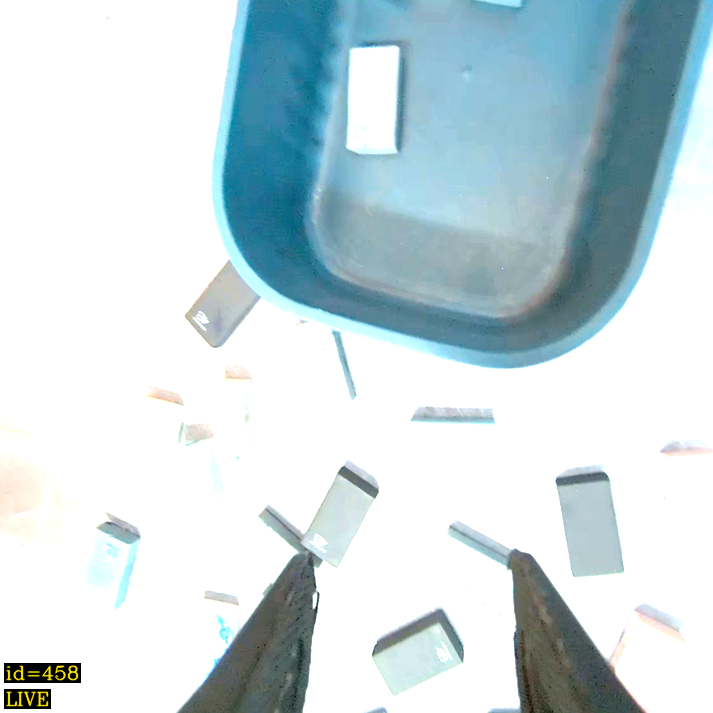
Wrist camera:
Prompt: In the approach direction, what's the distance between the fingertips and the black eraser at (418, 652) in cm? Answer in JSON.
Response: {"result_cm": 7.0}

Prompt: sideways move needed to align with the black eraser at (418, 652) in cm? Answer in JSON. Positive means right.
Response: {"right_cm": 0.2}

